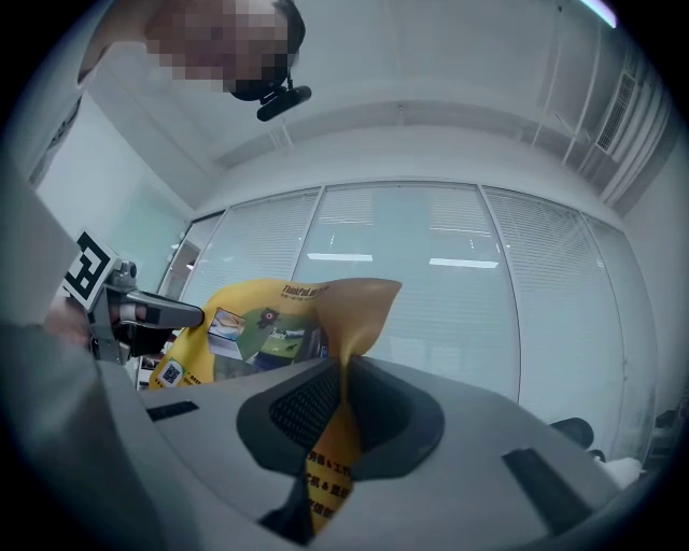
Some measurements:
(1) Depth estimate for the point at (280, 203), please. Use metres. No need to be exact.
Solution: 1.01 m, roughly.
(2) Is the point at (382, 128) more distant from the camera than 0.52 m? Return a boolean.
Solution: True
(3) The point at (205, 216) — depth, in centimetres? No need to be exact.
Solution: The depth is 126 cm.
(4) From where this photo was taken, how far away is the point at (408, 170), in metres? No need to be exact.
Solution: Maybe 0.91 m.
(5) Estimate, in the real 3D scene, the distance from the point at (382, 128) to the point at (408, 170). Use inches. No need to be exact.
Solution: 33 in
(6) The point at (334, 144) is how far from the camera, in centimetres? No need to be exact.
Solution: 123 cm from the camera.
